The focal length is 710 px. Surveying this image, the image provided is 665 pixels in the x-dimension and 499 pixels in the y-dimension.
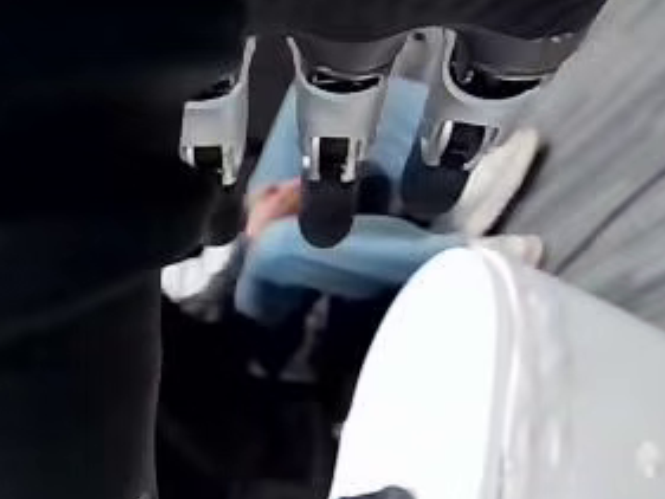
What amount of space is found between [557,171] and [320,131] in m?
1.420

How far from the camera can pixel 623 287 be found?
1209mm

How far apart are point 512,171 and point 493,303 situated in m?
0.908

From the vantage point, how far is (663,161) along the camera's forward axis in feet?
4.014

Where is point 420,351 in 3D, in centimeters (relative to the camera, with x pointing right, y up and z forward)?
(10.1, -12.0, 86.0)

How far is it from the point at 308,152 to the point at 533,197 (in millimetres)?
1449

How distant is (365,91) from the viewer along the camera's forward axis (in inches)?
5.94

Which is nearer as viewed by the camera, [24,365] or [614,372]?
[24,365]

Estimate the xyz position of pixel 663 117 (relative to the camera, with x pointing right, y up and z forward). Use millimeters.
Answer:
(492, 188, 1261)

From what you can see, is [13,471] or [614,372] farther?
[614,372]

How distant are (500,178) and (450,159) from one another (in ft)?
4.977

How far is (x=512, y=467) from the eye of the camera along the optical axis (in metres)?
0.659

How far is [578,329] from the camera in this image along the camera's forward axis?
0.784 metres

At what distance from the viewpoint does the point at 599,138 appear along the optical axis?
4.637 feet

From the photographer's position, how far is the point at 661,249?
1161 mm

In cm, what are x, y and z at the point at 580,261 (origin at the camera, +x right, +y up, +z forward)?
(41.4, -2.9, 133.7)

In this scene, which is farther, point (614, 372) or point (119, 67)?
point (614, 372)

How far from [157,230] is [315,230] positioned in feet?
0.655

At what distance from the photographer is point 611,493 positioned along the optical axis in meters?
0.695

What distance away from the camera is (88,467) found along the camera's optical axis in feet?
0.166
